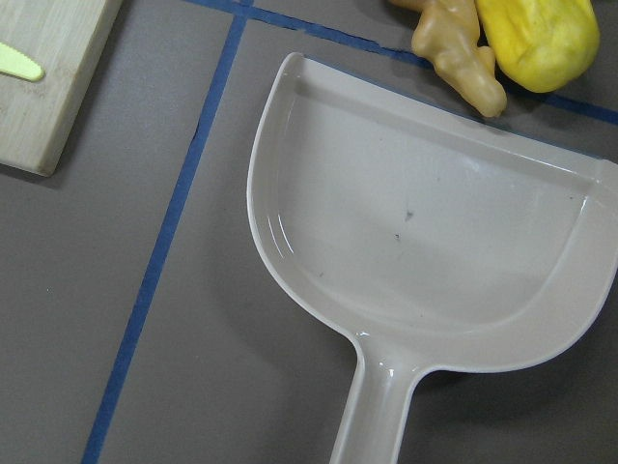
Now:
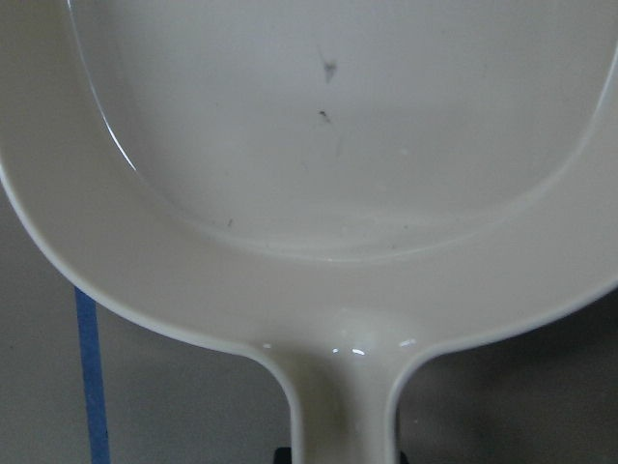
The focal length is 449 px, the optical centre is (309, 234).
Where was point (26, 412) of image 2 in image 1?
[87, 295]
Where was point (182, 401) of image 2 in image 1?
[212, 316]
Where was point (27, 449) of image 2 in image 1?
[73, 323]
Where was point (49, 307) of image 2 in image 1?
[142, 226]
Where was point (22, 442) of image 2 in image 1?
[72, 317]
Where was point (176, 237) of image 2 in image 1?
[260, 204]
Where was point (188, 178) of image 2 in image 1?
[275, 175]
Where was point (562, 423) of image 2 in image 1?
[451, 390]
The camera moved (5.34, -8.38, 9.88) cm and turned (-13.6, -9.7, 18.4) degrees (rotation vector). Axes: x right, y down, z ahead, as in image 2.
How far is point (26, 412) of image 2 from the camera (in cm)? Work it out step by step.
Same point in image 1: (87, 295)
Lens distortion: small
With the camera's turn undone = (87, 295) rotated by (13.6, 9.7, -18.4) degrees = (189, 239)
Disparity in y = 239 − 412 = -173 px
Pixels from centre = 239 − 234 = 5 px
Depth = (focal length × move down − pixels from centre × move ahead) / disparity = (449 × (-8.38) − 5 × 9.88) / (-173) = (-3762.62 − 49.4) / (-173) = -3812.02 / (-173) = 22.0 cm
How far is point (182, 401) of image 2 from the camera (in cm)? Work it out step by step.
Same point in image 1: (212, 316)
Lens distortion: small
With the camera's turn undone = (212, 316) rotated by (13.6, 9.7, -18.4) degrees = (302, 223)
Disparity in y = 223 − 401 = -178 px
Pixels from centre = 223 − 234 = -11 px
Depth = (focal length × move down − pixels from centre × move ahead) / disparity = (449 × (-8.38) − (-11) × 9.88) / (-178) = (-3762.62 − (-108.68)) / (-178) = -3653.94 / (-178) = 20.5 cm
